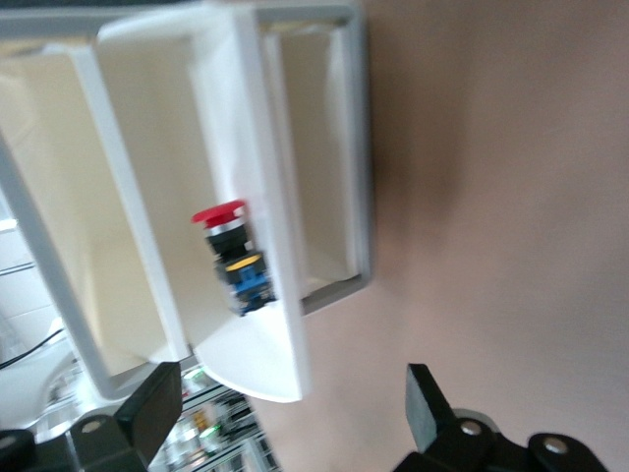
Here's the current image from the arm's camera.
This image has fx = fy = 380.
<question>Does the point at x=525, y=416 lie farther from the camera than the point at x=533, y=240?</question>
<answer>yep</answer>
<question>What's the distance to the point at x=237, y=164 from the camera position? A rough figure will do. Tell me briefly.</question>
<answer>Roughly 26 centimeters.</answer>
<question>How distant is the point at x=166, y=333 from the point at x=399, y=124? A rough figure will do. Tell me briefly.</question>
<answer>About 27 centimeters apart.</answer>
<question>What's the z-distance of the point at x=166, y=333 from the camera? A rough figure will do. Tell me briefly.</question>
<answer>32 centimeters, roughly.</answer>
